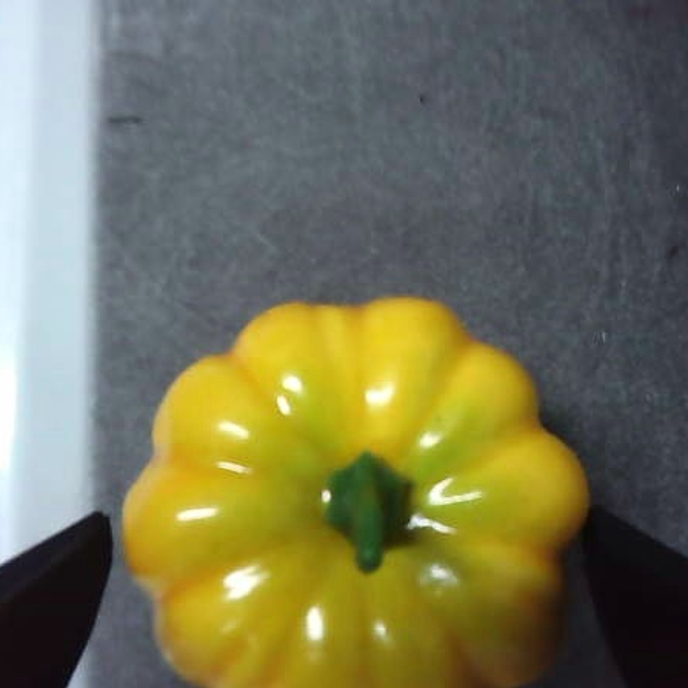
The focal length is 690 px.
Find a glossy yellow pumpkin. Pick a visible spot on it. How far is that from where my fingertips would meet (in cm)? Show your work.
Where the fingertips would meet: at (351, 533), depth: about 12.3 cm
Glossy yellow pumpkin: at (350, 516), depth: about 10.2 cm
Ahead = object depth - fingertip depth = 10.2 - 12.3 = -2.1 cm
Right of the fingertips: about 0.0 cm
Down from the fingertips: about -0.8 cm
Distance = sqrt(ahead^2 + right^2 + down^2) = sqrt((-2.1)^2 + 0.0^2 + (-0.8)^2) = 2.2 cm
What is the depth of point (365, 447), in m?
0.109
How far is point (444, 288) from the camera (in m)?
0.169
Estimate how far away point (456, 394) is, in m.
0.113
